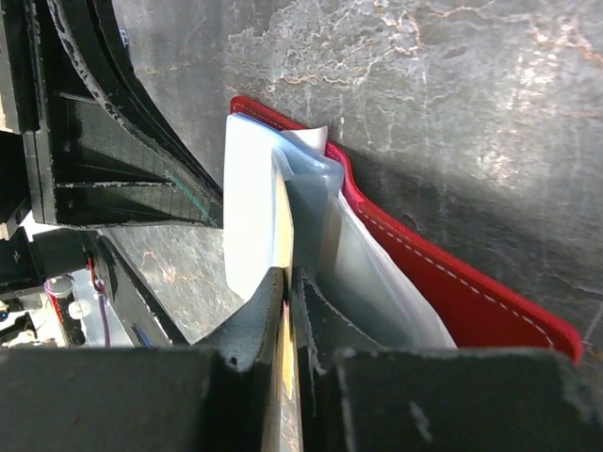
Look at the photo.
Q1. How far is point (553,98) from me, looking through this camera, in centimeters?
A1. 8.7 cm

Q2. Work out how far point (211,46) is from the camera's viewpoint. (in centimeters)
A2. 18.8 cm

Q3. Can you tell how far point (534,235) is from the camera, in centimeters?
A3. 9.8 cm

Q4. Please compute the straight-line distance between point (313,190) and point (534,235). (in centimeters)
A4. 7.0 cm

